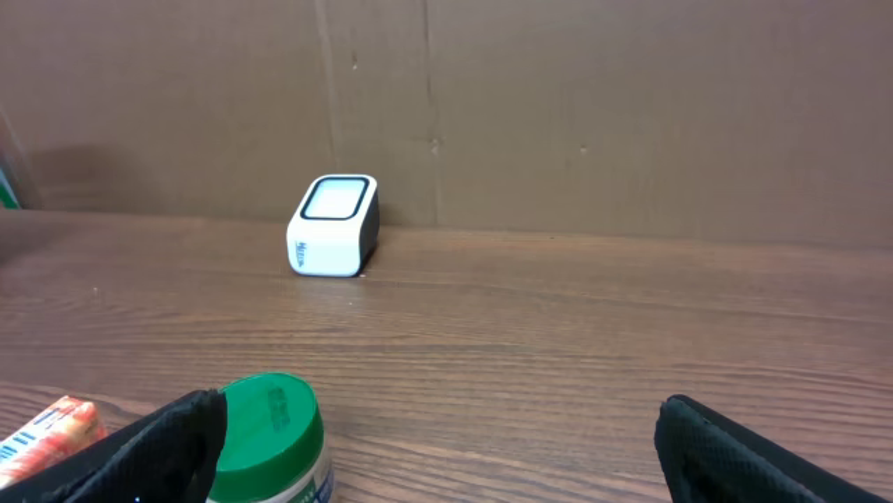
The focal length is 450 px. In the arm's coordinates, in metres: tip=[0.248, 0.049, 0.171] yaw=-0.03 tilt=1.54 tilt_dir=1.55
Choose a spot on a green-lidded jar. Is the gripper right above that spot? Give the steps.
Green-lidded jar: at (274, 463)
Going straight down, the gripper lands: below the image
Error right in the image ≈ -0.085 m
Error up in the image ≈ 0.075 m
Image right, in the arm's axes = (cos(yaw), sin(yaw)) = (cos(-0.03), sin(-0.03)) = (1.000, -0.030)
Image up, in the arm's axes = (-sin(yaw), cos(yaw)) = (0.030, 1.000)
Move = error right × image right + error up × image up = -0.085 × (1.000, -0.030) + 0.075 × (0.030, 1.000) = (-0.083, 0.078) m
Goal = tip + move = (0.248, 0.049) + (-0.083, 0.078) = (0.165, 0.127) m
Length of the move = √((-0.083)² + 0.078²) = 0.114 m
Lined up (within 0.02 m)? 0.114 ≥ 0.02, so no
